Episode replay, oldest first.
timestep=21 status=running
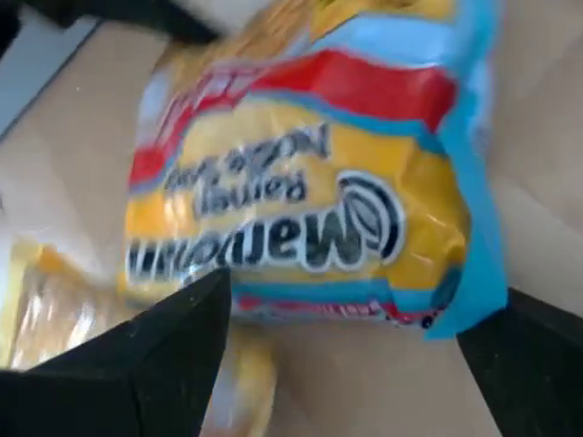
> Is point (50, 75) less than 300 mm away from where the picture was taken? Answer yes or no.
Yes.
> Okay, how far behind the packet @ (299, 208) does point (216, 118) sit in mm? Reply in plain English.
Roughly 24 mm farther from the camera.
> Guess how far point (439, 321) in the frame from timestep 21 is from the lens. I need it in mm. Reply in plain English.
Approximately 83 mm.
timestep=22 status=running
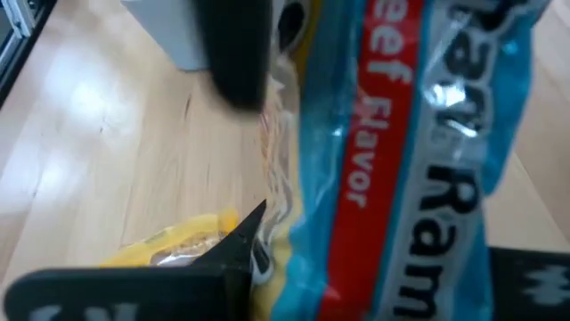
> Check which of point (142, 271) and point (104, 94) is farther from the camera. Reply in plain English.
Point (104, 94) sits farther back.
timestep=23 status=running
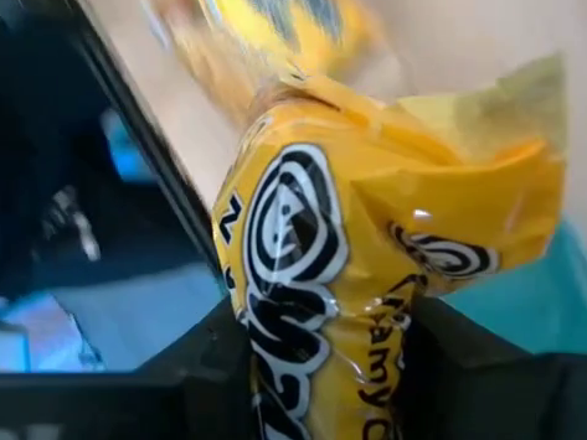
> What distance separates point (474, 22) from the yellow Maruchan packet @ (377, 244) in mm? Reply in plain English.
About 222 mm.
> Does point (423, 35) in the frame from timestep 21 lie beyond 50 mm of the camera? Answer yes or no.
Yes.
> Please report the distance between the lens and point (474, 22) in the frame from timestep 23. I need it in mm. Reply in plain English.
Maybe 233 mm.
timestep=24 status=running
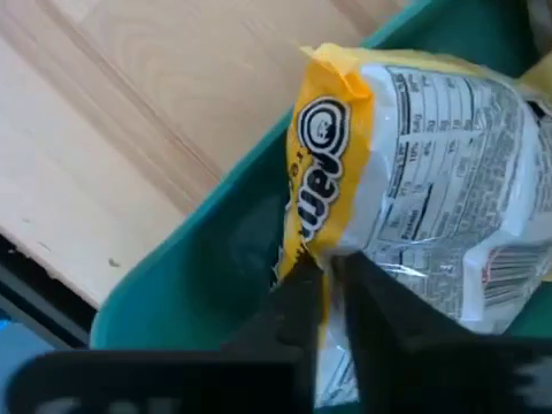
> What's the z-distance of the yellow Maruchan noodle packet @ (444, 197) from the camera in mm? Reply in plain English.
I'd say 102 mm.
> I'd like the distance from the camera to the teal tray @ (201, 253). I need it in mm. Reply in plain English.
Estimated at 156 mm.
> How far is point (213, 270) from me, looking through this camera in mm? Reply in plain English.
The depth is 160 mm.
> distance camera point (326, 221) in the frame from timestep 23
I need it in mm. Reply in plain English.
Looks like 65 mm.
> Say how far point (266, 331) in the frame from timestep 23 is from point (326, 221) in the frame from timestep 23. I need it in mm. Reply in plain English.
About 22 mm apart.
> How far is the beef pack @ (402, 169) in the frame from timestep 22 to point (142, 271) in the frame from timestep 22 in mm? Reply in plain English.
Roughly 44 mm in a straight line.
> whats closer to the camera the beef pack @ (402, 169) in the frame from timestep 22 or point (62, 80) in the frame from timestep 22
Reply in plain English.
That would be the beef pack @ (402, 169) in the frame from timestep 22.
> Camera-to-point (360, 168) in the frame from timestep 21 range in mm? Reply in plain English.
Close to 86 mm.
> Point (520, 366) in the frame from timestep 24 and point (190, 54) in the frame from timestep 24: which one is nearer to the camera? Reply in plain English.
That would be point (520, 366) in the frame from timestep 24.
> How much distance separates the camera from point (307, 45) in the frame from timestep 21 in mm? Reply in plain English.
Looks like 105 mm.
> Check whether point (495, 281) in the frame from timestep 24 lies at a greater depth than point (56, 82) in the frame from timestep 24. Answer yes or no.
No.
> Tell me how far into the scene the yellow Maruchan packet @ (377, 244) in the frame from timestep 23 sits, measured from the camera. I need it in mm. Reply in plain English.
Estimated at 66 mm.
